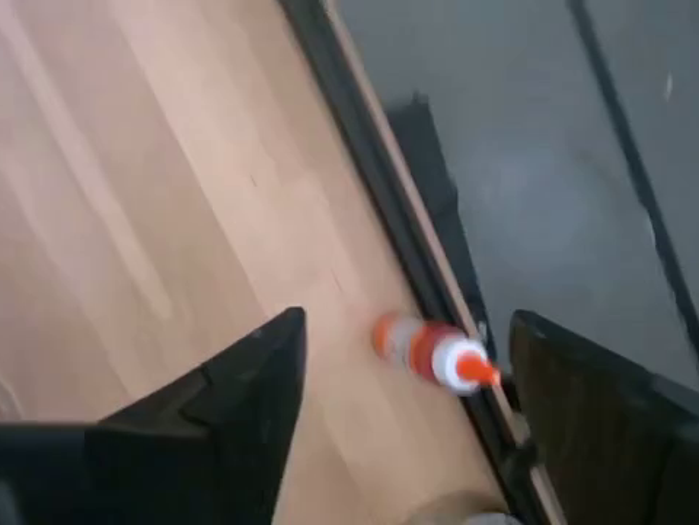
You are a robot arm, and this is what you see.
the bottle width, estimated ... 33 mm
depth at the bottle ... 276 mm
